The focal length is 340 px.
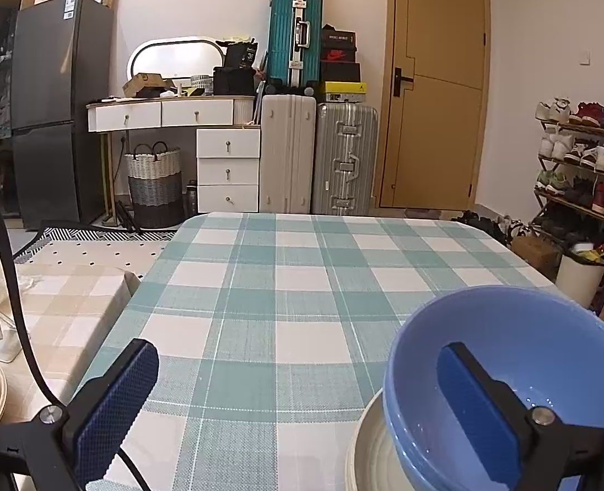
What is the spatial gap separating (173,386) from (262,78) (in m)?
2.237

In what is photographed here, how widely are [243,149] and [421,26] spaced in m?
1.982

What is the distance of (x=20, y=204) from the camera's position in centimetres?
194.5

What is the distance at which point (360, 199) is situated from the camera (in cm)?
242.2

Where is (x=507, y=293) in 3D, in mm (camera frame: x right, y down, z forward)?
(178, 42, 251)

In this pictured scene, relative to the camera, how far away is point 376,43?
8.026ft

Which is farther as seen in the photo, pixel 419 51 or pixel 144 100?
pixel 419 51

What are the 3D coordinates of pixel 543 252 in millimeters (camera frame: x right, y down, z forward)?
(1551, 48, 1772)

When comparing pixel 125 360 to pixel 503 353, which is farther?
pixel 503 353

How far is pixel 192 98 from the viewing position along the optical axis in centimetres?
200.1

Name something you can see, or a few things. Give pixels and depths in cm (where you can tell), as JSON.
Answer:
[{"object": "door", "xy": [438, 81], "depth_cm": 265.5}, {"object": "shoe rack", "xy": [587, 157]}, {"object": "table stand suitcases", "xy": [345, 160], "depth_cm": 228.4}, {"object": "black cable", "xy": [2, 229]}, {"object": "dark fridge", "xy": [57, 107], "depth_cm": 173.2}, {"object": "stacked blue bowls", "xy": [543, 378], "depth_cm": 22.9}]

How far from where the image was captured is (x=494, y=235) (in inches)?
91.40

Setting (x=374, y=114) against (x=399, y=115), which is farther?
(x=399, y=115)

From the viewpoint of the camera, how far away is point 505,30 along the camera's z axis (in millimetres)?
2288

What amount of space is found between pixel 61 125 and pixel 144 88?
25.73 inches

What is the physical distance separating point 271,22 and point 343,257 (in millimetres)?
2053

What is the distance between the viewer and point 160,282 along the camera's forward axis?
0.542m

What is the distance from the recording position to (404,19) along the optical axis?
2.385 m
